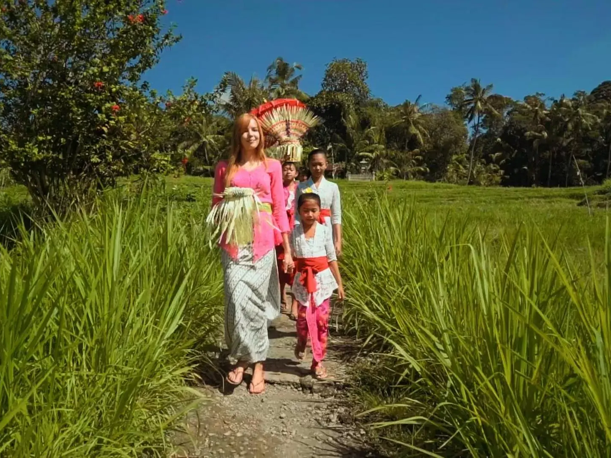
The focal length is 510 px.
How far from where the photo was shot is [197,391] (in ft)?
7.64

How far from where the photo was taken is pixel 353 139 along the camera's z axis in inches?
1429

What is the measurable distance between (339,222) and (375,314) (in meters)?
0.82

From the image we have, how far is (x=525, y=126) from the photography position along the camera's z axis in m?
43.8

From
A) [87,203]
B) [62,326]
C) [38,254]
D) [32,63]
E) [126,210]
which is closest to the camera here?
[62,326]

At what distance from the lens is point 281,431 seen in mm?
2437

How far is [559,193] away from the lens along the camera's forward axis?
21.0 meters

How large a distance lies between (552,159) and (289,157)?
44.3m

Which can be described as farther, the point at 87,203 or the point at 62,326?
the point at 87,203

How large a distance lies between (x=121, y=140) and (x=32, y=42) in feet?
5.25

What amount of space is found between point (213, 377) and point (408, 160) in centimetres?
3765

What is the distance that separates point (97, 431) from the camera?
1.64m

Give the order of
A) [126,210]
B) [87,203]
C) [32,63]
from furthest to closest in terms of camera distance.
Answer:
[32,63] > [87,203] > [126,210]

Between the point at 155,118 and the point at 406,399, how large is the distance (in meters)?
5.75

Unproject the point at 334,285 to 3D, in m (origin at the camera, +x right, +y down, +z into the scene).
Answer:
(0.18, 0.36, 3.25)

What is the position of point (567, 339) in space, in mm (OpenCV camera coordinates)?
(892, 378, 1799)

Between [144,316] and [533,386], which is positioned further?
[144,316]

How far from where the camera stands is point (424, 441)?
2.00 metres

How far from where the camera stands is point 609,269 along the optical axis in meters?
1.42

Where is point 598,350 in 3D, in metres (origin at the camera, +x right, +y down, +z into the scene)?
(0.75, 0.31, 1.37)

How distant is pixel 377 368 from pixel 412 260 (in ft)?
2.82

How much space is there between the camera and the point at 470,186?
29.0 metres

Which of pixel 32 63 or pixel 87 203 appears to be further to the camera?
pixel 32 63
